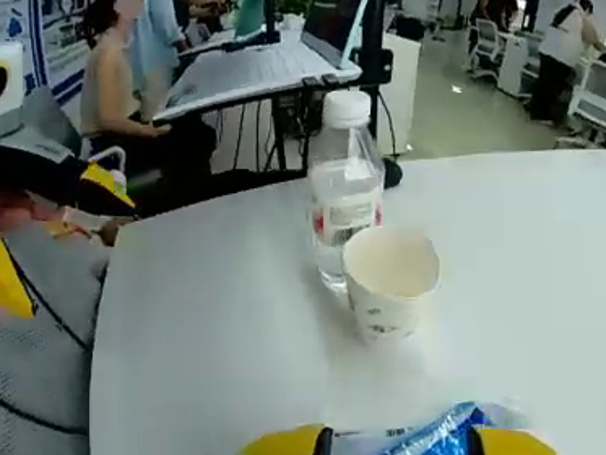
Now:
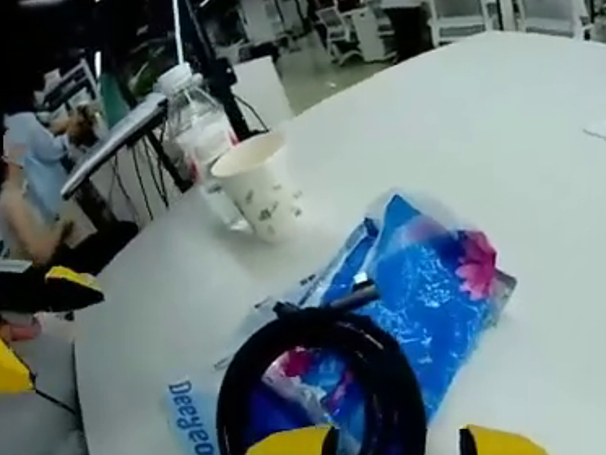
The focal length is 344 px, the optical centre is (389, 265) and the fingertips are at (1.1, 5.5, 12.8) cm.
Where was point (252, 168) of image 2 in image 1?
[395, 298]
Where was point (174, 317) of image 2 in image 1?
[229, 360]
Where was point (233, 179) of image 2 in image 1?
[367, 293]
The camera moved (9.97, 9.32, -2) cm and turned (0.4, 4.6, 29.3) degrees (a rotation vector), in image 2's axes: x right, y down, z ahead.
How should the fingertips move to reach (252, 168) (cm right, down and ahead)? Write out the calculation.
Same point in image 1: (395, 298)
Lens distortion: too large to triangulate
Depth by eye ≈ 23.5 cm
Right of the camera ≈ -10.2 cm
Down from the camera ≈ -7.3 cm
From the fingertips = (right, down, depth) − fingertips = (-10.2, -7.3, 23.5) − (1.1, 5.5, 12.8) = (-11.3, -12.8, 10.7) cm
Is that point where the fingertips would close? no
